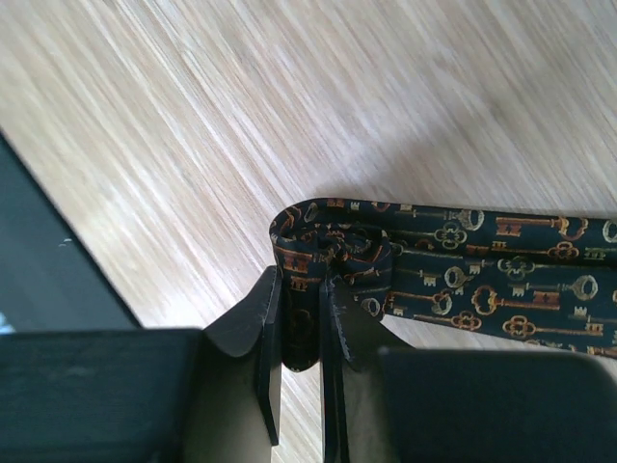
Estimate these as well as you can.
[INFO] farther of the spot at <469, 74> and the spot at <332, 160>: The spot at <332, 160>
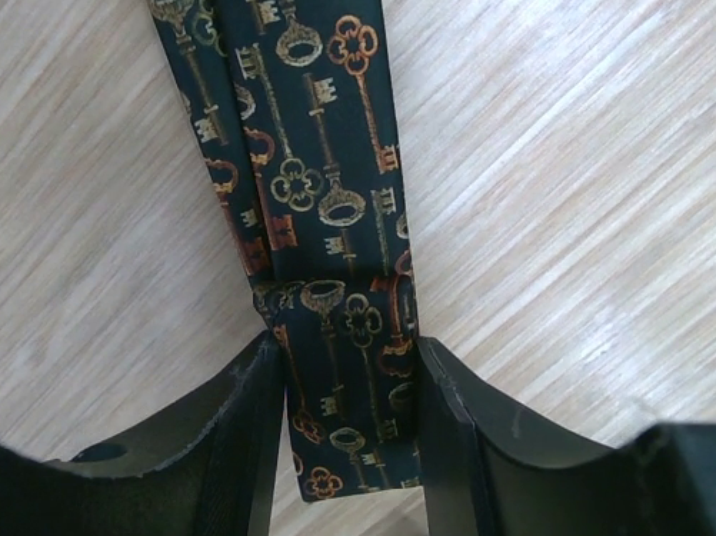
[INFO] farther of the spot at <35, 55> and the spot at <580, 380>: The spot at <580, 380>
